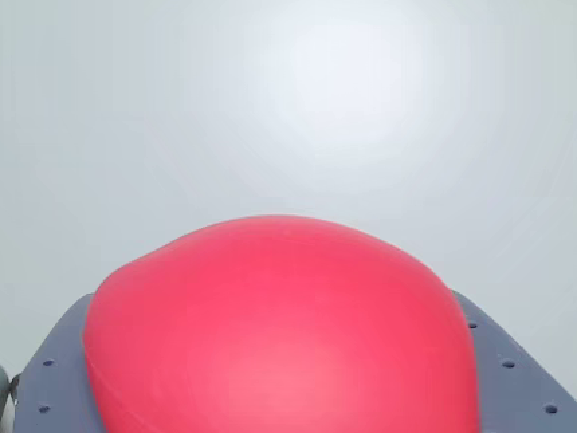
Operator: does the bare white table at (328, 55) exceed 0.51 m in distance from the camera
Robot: No.
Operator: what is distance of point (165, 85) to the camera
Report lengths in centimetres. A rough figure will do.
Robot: 32 cm.
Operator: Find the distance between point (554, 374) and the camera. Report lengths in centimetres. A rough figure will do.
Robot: 30 cm.
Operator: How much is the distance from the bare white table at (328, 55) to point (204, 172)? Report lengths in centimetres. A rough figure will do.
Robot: 7 cm.
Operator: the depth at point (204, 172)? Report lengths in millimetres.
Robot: 317 mm.
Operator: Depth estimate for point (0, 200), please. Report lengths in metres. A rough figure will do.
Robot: 0.32 m.
